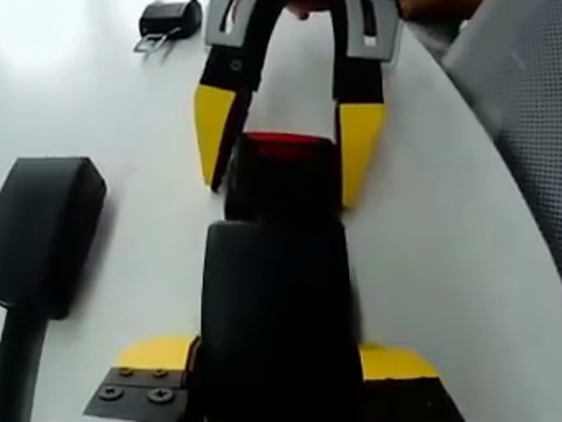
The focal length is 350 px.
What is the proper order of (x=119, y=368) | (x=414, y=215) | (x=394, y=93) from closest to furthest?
1. (x=119, y=368)
2. (x=414, y=215)
3. (x=394, y=93)

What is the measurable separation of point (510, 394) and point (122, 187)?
0.702ft

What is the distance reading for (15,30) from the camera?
303 millimetres

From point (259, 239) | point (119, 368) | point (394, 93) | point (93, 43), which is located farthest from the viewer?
point (93, 43)

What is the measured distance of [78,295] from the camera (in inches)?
5.27

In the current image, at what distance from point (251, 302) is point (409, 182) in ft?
0.39

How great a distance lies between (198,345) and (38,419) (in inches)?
3.42

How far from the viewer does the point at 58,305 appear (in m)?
0.12

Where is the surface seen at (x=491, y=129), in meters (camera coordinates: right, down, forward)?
(0.161, -0.058, 0.226)

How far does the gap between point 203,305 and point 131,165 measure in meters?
0.11

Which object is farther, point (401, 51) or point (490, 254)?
point (401, 51)

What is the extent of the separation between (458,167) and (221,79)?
0.473ft

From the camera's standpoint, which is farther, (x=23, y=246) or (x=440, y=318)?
(x=440, y=318)

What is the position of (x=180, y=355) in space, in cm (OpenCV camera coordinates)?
(-2.9, 4.4, 9.5)

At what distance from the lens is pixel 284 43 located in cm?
26.0

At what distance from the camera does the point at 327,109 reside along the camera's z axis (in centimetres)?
21.1

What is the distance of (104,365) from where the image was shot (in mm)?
119

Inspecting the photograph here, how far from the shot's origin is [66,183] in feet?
0.44

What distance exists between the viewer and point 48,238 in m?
0.12

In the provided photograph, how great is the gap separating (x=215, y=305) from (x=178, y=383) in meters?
0.03

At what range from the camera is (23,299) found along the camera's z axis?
4.39 inches

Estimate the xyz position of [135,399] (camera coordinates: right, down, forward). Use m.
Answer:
(-0.035, 0.048, 0.072)

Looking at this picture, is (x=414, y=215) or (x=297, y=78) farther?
(x=297, y=78)
